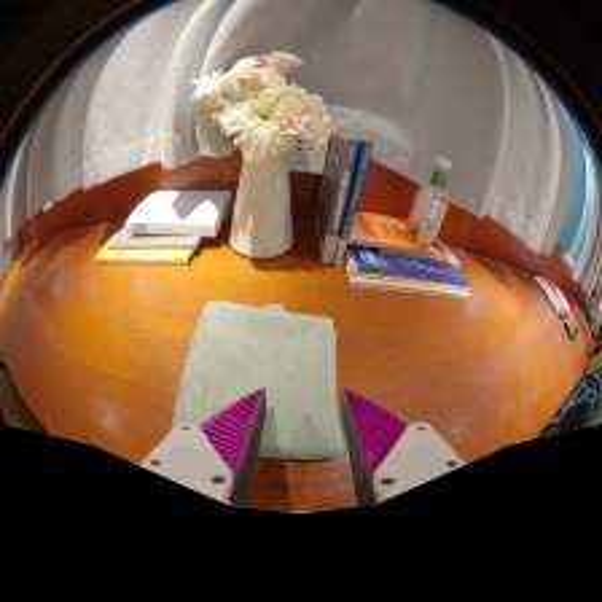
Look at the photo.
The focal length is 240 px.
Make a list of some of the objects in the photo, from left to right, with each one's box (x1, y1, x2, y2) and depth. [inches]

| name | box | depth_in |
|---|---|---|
| yellow book | [94, 245, 194, 263] | 15.6 |
| white book | [124, 191, 231, 236] | 16.4 |
| green folded cloth | [172, 301, 347, 460] | 10.8 |
| white flower | [218, 97, 293, 156] | 8.9 |
| white vase | [228, 150, 293, 258] | 15.8 |
| dark gray book | [314, 134, 360, 263] | 12.3 |
| blue book | [333, 140, 374, 266] | 11.9 |
| white book | [347, 258, 470, 298] | 16.2 |
| blue book | [349, 247, 470, 285] | 17.1 |
| orange book | [349, 212, 460, 266] | 18.6 |
| clear plastic bottle | [408, 156, 452, 245] | 15.3 |

